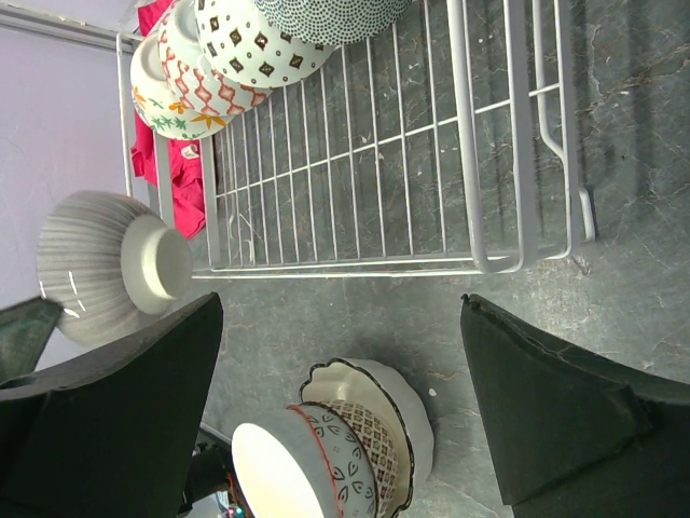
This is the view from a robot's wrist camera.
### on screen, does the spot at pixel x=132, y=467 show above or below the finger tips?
The spot at pixel x=132, y=467 appears below the finger tips in the camera image.

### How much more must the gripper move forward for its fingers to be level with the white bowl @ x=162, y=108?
That'd be 29.0 cm.

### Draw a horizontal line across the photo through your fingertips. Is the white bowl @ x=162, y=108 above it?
Yes.

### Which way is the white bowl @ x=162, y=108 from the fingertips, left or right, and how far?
17.5 cm to the left, more or less.

